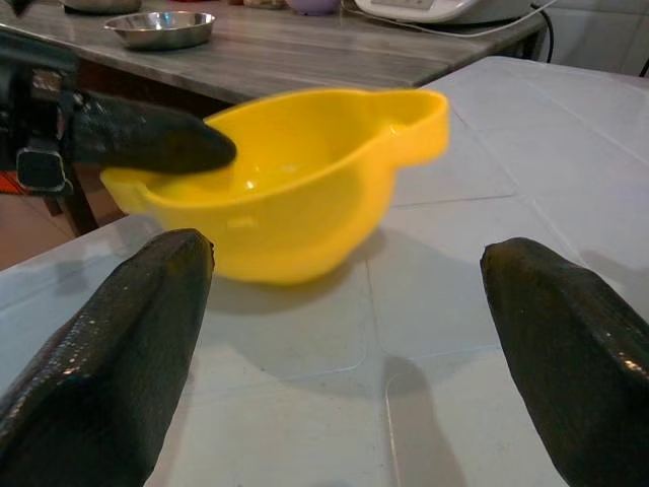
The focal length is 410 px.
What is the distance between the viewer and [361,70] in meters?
0.49

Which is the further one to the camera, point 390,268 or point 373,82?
point 373,82

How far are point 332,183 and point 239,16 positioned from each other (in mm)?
833

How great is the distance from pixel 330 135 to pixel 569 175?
17.7 centimetres

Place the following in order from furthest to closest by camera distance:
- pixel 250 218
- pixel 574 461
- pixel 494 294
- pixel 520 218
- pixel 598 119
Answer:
1. pixel 598 119
2. pixel 520 218
3. pixel 250 218
4. pixel 494 294
5. pixel 574 461

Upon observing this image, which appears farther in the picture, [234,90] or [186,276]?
[234,90]

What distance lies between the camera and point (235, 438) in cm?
13.2

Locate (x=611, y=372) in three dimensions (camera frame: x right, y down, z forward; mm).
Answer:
(41, 19, 59)

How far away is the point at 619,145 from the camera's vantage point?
326 mm

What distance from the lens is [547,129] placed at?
35.4 cm

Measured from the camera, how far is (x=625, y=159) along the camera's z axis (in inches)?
11.98

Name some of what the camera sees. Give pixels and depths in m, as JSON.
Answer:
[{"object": "bowl", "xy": [303, 204], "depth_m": 0.142}]

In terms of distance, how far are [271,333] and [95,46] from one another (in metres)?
0.65

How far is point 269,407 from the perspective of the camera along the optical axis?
0.464 feet

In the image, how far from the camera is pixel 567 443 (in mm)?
69

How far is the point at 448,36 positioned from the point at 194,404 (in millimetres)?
680

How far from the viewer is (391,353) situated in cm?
16.0

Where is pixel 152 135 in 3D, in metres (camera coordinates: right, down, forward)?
(-0.071, -0.043, 0.169)
